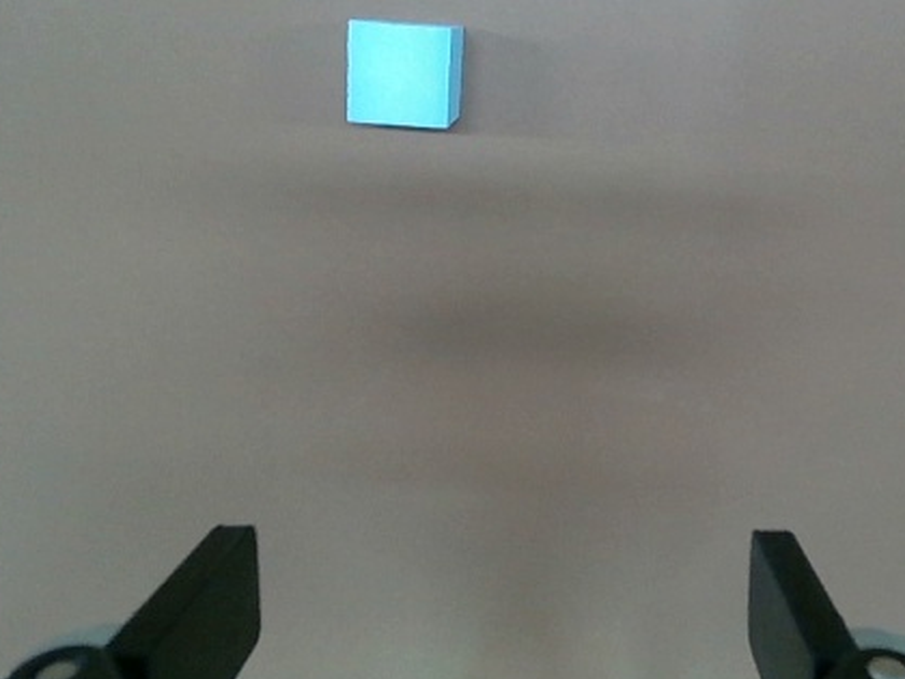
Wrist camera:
The estimated width of the blue block located at column 404, row 65 is 6.6 cm.
